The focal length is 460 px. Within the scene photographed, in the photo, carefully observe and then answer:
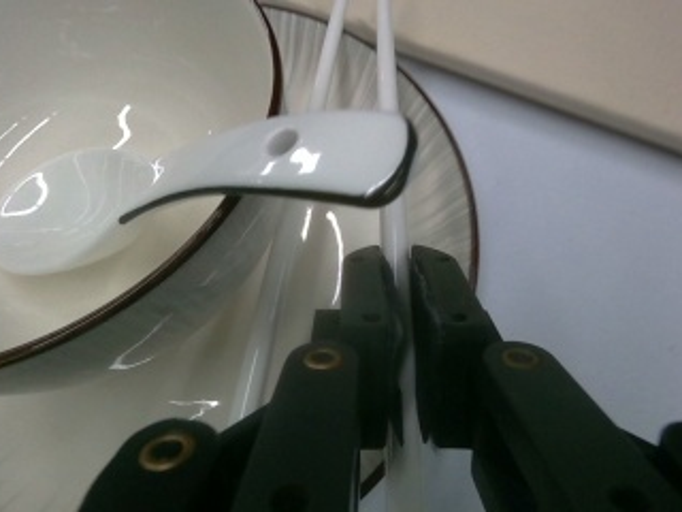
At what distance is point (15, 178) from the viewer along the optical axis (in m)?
0.136

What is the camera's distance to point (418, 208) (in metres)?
0.145

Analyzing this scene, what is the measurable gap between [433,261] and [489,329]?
26mm

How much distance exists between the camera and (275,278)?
15.1 cm

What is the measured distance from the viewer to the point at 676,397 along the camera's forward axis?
137mm

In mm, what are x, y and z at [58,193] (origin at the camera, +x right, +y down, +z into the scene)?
(-82, -18, 136)

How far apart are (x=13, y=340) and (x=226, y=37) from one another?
0.097m

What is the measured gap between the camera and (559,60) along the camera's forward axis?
19.0 centimetres

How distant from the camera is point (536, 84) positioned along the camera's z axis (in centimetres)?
17.8

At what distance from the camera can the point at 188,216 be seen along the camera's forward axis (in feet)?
0.465

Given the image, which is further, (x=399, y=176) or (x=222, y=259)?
(x=222, y=259)

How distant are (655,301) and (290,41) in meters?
0.154

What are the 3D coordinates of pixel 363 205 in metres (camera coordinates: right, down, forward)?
(0.003, -0.007, 0.067)

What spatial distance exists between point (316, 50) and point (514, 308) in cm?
11.3

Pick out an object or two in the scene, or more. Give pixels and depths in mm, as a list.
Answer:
- bowl (60,129): 139 mm

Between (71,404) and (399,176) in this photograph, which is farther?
(71,404)

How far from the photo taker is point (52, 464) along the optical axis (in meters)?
0.128

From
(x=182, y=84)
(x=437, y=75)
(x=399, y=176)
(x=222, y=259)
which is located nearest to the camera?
(x=399, y=176)
